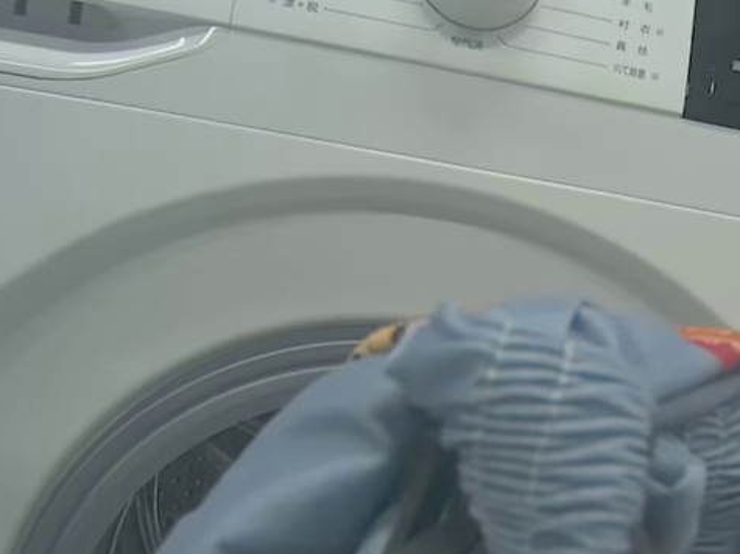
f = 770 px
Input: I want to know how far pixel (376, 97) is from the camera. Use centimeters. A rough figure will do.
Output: The camera is 34 centimeters from pixel (376, 97).
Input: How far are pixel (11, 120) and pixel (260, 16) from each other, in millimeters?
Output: Approximately 111 millimeters.
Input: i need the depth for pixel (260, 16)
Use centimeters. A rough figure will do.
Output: 35 centimeters from the camera.
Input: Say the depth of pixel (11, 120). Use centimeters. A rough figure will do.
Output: Maybe 36 centimeters.
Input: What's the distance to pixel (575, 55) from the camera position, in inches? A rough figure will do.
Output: 13 inches.
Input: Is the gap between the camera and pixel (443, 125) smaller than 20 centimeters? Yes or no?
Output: No
